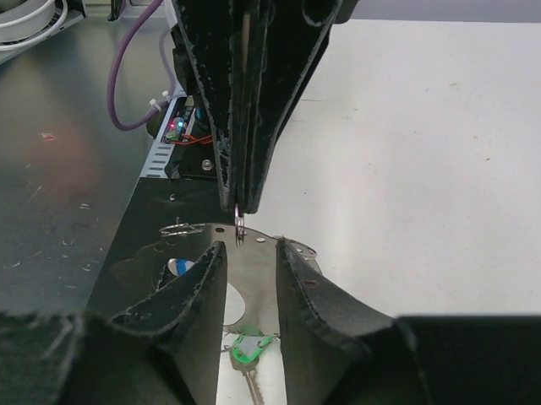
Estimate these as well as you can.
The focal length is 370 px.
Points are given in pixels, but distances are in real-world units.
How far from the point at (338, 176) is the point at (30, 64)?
Best guess: 0.523m.

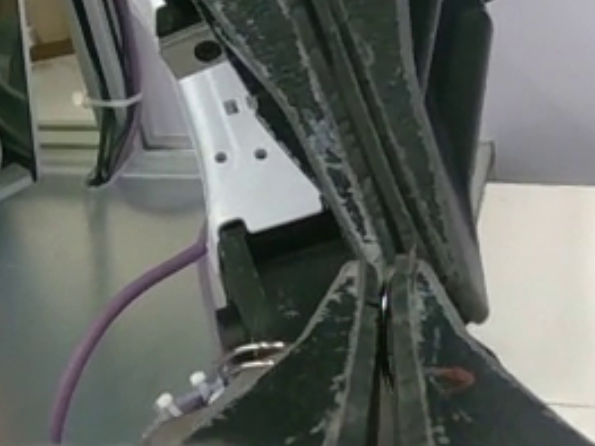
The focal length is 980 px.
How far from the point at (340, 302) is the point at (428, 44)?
Best guess: 0.068m.

